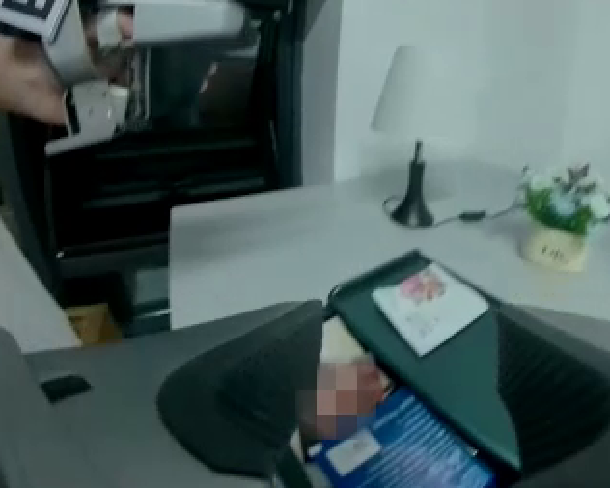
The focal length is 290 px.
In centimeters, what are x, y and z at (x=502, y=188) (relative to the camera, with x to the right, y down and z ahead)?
(57.4, -14.3, 70.7)

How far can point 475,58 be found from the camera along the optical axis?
29.91 inches

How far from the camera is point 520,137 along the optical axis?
0.737 meters

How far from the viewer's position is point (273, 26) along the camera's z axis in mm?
841

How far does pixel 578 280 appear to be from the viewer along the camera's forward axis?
350 mm

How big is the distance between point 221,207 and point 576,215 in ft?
2.289

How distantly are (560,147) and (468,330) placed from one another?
2.622ft

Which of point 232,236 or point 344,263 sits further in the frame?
point 232,236

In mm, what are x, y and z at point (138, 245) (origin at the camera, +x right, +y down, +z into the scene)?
(-584, 27, 1043)

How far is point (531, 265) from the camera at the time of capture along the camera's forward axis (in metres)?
0.407

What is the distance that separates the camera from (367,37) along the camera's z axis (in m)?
0.627

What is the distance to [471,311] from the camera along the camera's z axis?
25.9 cm

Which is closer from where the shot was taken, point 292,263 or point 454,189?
point 292,263

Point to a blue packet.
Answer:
(402, 475)

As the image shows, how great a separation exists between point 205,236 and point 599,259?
757 millimetres

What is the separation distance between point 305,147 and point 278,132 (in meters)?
0.112

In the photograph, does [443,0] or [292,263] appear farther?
[443,0]

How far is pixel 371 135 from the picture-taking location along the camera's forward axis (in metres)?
0.782
